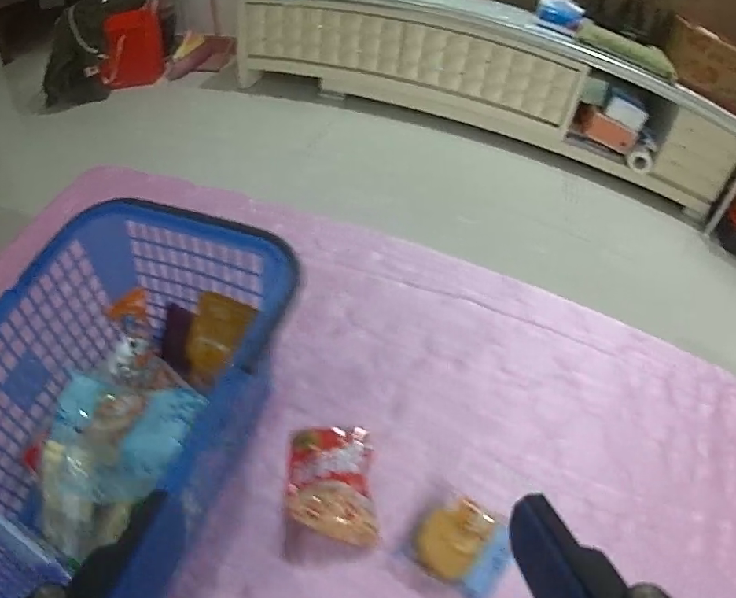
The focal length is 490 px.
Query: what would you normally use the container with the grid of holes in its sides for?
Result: carrying or storing things
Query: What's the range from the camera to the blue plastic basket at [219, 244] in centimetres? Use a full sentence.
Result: The distance from the camera to the blue plastic basket at [219, 244] is 28.1 cm.
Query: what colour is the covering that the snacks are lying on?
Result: it's pink.
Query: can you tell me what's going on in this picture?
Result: a blue plastic basket with packets inside sits on a pink surface next to two loose snack packets, with a long cream cabinet across the floor behind and dark gripper tips at the bottom edge.
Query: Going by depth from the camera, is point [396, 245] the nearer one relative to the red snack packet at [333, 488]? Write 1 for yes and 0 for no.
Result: 0
